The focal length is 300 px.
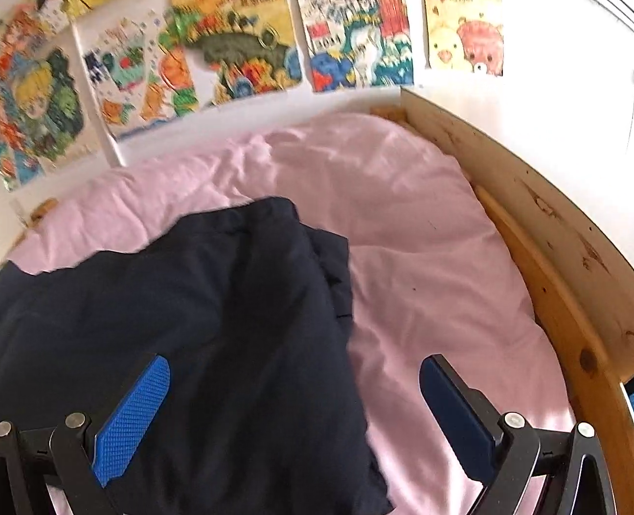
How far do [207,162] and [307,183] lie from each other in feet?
0.809

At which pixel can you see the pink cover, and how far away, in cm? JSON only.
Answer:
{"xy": [437, 282], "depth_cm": 29.6}

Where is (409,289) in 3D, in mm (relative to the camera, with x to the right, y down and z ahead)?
(95, 33, 300)

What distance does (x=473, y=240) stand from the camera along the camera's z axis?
1.054 feet

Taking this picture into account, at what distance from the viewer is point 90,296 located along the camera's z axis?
211 mm

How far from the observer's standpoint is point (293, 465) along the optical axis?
131 millimetres

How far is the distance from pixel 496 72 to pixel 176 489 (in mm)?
1004

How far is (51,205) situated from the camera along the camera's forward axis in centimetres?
64.6

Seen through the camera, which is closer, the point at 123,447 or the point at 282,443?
the point at 123,447

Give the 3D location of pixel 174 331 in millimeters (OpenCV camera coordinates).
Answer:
(-96, 50, 183)

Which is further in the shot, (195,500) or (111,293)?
(111,293)

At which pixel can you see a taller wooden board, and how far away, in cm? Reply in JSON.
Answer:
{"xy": [539, 209], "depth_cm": 29.3}

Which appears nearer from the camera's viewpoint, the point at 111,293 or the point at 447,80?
the point at 111,293

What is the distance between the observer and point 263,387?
15.6 cm

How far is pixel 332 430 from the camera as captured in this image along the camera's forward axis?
14.2 cm

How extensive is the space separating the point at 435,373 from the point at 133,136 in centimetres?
83.3

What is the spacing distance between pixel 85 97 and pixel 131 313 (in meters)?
0.734

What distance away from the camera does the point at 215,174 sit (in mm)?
555

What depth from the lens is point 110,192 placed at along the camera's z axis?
0.517 meters
